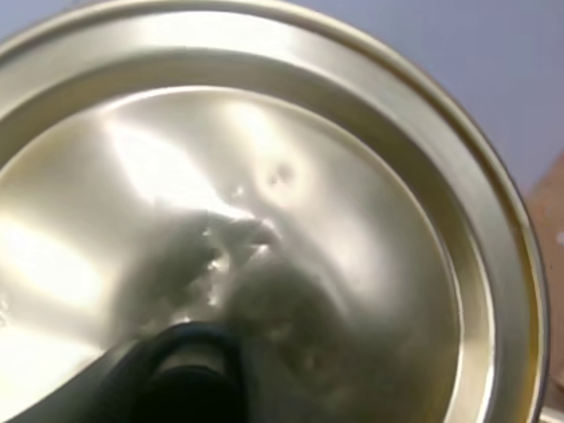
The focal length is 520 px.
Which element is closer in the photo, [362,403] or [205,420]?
[205,420]

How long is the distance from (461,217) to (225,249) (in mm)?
63

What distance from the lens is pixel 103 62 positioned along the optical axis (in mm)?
133

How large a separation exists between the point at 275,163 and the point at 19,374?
3.57 inches

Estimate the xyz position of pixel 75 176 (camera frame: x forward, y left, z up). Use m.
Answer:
(0.139, 0.056, 0.010)

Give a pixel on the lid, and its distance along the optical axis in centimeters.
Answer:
(224, 181), 14.2 centimeters

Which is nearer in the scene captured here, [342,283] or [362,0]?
[342,283]

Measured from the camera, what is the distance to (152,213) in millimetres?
140

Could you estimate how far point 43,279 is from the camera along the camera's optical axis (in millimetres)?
138

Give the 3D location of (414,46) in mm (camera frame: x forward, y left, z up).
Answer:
(395, -97, 121)

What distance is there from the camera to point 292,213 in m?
0.14

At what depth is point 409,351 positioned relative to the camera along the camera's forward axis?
0.474ft

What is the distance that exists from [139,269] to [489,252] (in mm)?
94

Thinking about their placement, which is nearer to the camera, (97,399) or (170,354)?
(97,399)

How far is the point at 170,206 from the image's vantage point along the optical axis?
141 mm

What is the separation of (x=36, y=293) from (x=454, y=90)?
387mm

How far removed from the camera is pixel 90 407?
83 mm

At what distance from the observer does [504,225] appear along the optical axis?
139mm
